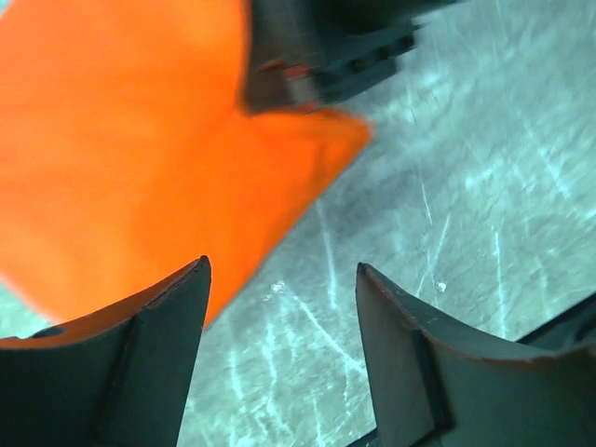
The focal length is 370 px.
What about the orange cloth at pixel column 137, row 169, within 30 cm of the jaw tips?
Yes
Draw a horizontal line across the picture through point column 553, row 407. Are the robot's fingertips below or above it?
Above
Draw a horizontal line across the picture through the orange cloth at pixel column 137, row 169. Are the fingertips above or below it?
Below
